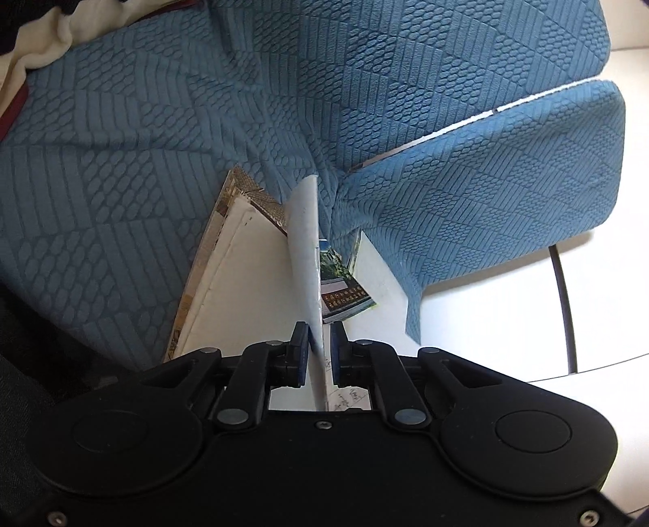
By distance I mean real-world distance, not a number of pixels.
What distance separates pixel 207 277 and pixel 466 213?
1.549 ft

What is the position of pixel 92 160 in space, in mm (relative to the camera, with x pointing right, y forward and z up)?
(-168, 167, 69)

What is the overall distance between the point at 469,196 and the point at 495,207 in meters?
0.066

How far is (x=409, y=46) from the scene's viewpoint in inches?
12.44

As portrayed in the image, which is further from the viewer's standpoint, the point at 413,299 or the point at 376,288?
the point at 413,299

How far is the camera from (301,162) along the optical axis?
392 mm

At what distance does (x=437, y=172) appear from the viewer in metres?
0.433

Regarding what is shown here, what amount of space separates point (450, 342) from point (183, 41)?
799 mm

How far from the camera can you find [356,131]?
433 millimetres

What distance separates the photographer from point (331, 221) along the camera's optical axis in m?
0.428

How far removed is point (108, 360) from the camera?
6.02 inches

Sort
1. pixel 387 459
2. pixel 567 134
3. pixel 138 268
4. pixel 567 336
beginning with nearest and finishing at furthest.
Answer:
1. pixel 387 459
2. pixel 138 268
3. pixel 567 134
4. pixel 567 336

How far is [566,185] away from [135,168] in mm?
637

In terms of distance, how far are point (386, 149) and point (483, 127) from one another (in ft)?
0.510

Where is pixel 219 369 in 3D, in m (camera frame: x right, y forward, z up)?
(-0.032, 0.085, -0.036)

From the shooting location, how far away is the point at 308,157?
41.3 cm

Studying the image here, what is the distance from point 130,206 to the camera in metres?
0.192

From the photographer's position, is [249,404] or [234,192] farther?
[234,192]

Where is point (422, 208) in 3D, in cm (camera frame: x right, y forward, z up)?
(17.9, 51.2, 8.2)

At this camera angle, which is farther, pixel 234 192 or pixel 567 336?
pixel 567 336

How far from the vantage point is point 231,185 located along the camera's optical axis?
272 mm

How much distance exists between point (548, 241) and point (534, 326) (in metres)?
0.204

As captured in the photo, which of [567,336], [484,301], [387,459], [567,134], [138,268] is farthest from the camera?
[484,301]
